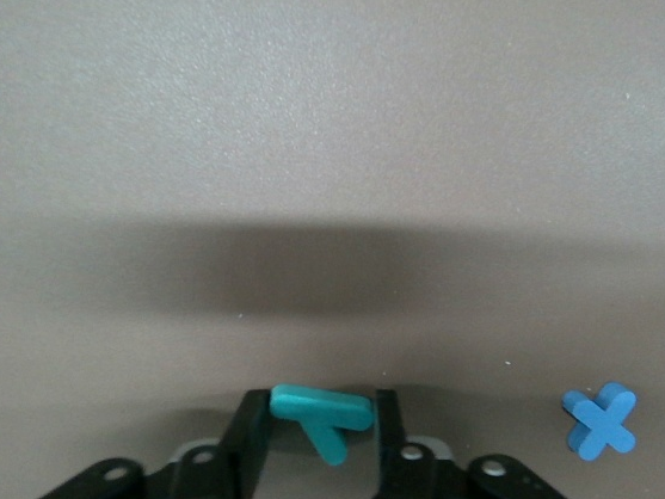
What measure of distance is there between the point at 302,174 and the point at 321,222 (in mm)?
16

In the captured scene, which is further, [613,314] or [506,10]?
[613,314]

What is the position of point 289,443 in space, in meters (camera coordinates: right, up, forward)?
(-0.015, -0.066, 0.160)

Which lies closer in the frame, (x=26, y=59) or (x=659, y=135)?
(x=26, y=59)

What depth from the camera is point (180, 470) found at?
0.11 meters

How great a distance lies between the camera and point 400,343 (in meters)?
0.16

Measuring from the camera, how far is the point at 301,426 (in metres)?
0.16

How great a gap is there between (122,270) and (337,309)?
0.224 ft

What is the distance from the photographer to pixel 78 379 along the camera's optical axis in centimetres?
14.8

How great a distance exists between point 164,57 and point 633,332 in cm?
18.6

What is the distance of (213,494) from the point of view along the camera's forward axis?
0.10 metres

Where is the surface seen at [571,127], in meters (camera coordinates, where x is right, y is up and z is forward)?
(0.081, 0.041, 0.152)

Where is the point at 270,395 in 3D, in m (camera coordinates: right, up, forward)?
(-0.020, -0.048, 0.154)

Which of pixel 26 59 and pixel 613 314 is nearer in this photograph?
pixel 26 59

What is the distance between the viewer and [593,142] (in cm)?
15.4

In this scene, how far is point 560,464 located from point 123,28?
0.690 feet

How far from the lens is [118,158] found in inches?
5.50

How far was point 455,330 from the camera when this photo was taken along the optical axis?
15.9 centimetres

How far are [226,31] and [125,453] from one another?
137 mm

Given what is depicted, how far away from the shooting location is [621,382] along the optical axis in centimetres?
16.9

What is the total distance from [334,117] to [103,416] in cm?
12.0
